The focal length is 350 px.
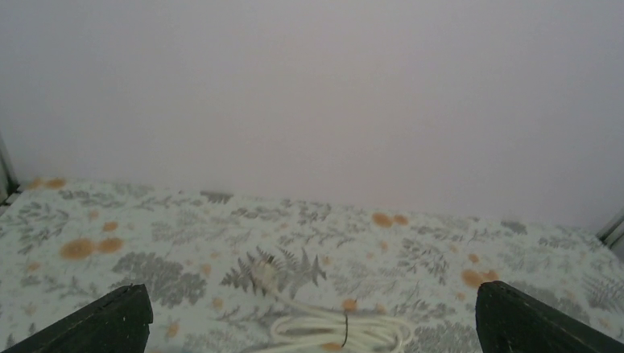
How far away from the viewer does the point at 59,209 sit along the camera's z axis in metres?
0.52

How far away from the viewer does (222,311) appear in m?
0.44

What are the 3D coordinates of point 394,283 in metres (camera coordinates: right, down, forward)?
(0.127, 0.166, 0.542)

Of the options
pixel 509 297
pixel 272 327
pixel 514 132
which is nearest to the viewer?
pixel 509 297

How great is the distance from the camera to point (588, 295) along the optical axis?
612mm

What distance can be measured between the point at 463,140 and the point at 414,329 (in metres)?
0.32

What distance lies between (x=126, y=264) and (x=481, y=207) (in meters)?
0.65

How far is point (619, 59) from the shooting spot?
54.0 centimetres

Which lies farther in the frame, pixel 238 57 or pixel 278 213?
pixel 278 213

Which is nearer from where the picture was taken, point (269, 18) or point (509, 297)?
point (509, 297)

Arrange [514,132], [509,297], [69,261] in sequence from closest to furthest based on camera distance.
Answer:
[509,297]
[69,261]
[514,132]

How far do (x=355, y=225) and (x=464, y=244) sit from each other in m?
0.21

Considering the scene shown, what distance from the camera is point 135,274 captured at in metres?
0.46

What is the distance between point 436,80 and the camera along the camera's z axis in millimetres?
531

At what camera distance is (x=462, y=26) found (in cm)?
48.6

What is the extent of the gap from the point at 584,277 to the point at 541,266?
8.1 cm

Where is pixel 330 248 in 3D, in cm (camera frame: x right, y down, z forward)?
(3.0, 11.8, 57.4)

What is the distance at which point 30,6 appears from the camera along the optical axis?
16.52 inches

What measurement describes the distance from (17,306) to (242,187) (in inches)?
13.53

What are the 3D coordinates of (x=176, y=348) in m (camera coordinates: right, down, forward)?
(-0.156, 0.199, 0.396)

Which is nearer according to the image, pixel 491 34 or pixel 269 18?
pixel 269 18

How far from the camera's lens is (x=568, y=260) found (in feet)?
2.23

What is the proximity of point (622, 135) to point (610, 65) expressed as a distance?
0.16m
